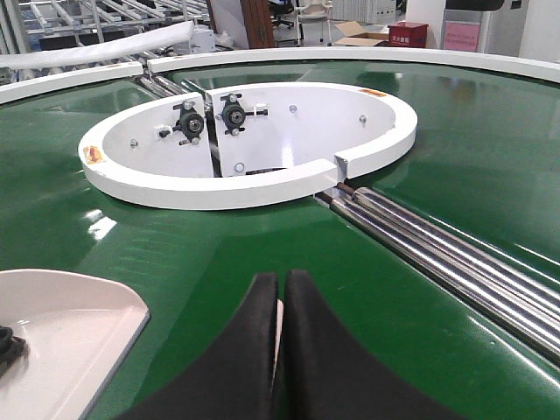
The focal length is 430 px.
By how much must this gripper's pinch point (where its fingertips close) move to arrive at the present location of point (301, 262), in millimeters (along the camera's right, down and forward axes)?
(24, 47, 376)

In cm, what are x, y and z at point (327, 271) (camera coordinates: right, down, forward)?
(5.2, 8.5, 48.1)

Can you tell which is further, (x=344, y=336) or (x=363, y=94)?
(x=363, y=94)

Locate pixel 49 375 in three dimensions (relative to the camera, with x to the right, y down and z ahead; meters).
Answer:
(-0.197, 0.154, 0.371)

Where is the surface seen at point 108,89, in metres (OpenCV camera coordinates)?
(-0.527, -0.324, 1.332)

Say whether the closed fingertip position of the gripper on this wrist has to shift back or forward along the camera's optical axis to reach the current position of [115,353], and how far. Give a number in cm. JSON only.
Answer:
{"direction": "forward", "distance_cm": 26.9}

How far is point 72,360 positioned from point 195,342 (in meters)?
0.107

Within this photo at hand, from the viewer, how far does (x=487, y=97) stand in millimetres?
1059

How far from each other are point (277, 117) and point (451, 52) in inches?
26.33

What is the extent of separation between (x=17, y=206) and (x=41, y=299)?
29.8 cm

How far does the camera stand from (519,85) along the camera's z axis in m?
1.140

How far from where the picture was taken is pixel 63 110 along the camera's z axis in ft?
3.741

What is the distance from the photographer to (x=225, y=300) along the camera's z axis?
448 millimetres

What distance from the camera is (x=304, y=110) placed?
111.0 centimetres

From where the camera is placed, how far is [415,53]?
146.0cm

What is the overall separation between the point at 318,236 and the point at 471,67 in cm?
106.6

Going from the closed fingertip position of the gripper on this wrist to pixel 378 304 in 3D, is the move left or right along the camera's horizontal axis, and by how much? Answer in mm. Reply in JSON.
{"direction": "right", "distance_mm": 96}

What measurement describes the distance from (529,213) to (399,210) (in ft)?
0.537

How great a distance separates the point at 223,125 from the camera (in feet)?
3.637

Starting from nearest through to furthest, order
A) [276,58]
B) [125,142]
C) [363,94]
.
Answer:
[125,142] < [363,94] < [276,58]

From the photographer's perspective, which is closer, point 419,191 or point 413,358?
point 413,358

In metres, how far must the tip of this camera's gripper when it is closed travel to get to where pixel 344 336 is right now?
0.092

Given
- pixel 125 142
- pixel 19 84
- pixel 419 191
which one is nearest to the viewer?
pixel 419 191

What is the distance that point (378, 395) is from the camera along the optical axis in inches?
2.64

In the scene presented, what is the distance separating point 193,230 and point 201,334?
18.7 cm

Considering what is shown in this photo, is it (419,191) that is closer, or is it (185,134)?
(419,191)

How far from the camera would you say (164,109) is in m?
1.001
